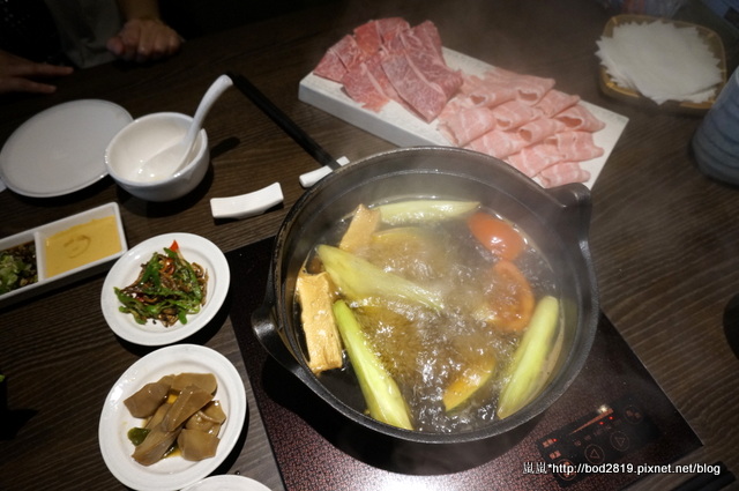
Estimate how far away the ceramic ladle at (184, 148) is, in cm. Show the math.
Endpoints: (232, 80), (145, 180)
True size ≈ 14.8 cm
Apparent size = √((232 − 145)² + (180 − 80)²) = 133 px
Focal length ≈ 490 px
Distance = focal length × true size ÷ apparent size = 490 × 14.8 ÷ 133 = 54.5 cm
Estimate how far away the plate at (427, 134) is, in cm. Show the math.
Endpoints: (311, 72), (618, 141)
True size ≈ 38.2 cm
Apparent size = √((618 − 311)² + (141 − 72)²) = 315 px
Distance = focal length × true size ÷ apparent size = 490 × 38.2 ÷ 315 = 59.4 cm
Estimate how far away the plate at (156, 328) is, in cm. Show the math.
Endpoints: (101, 289), (229, 289)
True size ≈ 12.4 cm
Apparent size = 229 − 101 = 128 px
Distance = focal length × true size ÷ apparent size = 490 × 12.4 ÷ 128 = 47.5 cm
